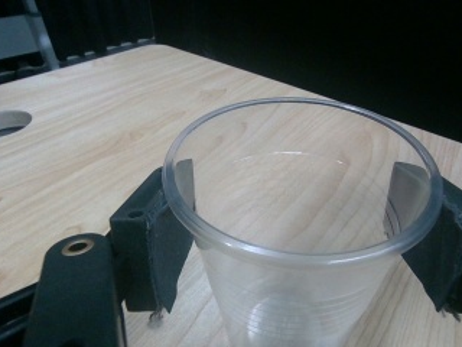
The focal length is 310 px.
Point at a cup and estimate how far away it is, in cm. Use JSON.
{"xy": [279, 156], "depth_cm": 10.8}
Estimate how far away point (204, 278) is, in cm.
17.1
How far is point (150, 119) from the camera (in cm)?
29.9
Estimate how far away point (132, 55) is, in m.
0.430
